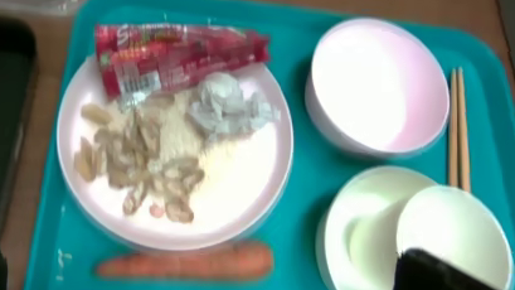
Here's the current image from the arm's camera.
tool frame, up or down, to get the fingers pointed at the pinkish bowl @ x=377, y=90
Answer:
In the tool frame, the vertical direction toward the pinkish bowl @ x=377, y=90 is down.
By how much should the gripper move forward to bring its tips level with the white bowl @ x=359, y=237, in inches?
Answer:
Approximately 6.4 inches.
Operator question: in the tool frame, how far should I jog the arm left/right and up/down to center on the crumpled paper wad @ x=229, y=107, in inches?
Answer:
Go 0.9 inches to the right and 2.3 inches down.
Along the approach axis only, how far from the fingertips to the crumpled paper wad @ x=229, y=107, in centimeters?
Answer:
I'd say 21.5 centimeters.
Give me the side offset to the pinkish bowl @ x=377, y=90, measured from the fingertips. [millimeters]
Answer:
Should be 164 millimeters to the right.
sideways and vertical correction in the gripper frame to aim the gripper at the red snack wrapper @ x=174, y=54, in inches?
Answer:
To line the gripper up with the red snack wrapper @ x=174, y=54 in its own frame, it should move 0.8 inches to the left and 1.0 inches down.
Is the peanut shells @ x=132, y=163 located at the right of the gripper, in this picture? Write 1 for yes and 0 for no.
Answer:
0
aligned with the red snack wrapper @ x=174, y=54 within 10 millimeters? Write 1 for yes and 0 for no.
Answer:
0
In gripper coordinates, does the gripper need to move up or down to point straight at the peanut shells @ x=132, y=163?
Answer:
In the gripper's frame, the vertical direction toward the peanut shells @ x=132, y=163 is down.
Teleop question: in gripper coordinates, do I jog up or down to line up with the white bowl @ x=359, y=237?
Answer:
In the gripper's frame, pointing straight at the white bowl @ x=359, y=237 requires the gripper to move down.
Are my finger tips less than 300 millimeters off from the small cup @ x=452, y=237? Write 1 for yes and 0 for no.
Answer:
1
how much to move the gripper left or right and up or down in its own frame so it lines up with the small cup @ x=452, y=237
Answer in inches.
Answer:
To line the gripper up with the small cup @ x=452, y=237 in its own frame, it should move 6.5 inches to the right and 4.6 inches down.
